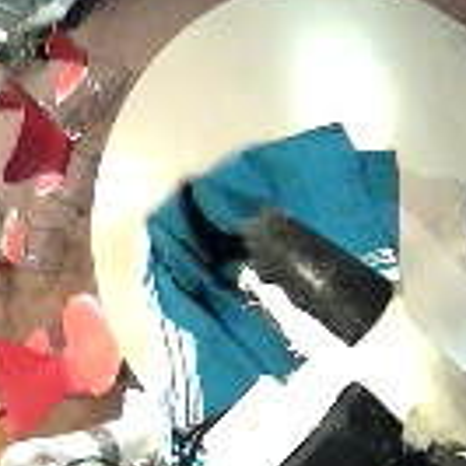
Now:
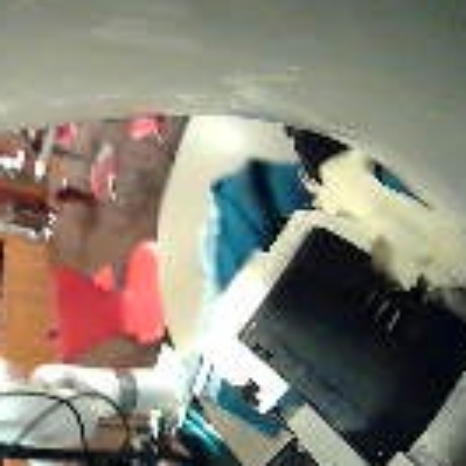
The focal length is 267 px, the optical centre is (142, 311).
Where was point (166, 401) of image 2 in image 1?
[146, 445]
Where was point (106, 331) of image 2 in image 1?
[54, 396]
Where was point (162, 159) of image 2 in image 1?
[71, 214]
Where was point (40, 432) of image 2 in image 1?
out of view
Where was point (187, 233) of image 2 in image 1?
[123, 271]
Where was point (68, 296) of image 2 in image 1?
[5, 369]
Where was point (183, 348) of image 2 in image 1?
[152, 386]
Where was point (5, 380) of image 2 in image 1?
out of view
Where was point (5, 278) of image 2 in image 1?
out of view
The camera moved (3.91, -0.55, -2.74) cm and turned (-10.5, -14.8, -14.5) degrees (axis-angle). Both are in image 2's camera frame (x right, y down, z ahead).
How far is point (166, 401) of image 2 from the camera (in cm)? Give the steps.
Same point in image 1: (146, 445)
Lens distortion: too large to triangulate
Estimated depth: about 57.2 cm
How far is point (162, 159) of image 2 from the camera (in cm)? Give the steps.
Same point in image 1: (71, 214)
Lens distortion: too large to triangulate
Estimated depth: about 211.1 cm
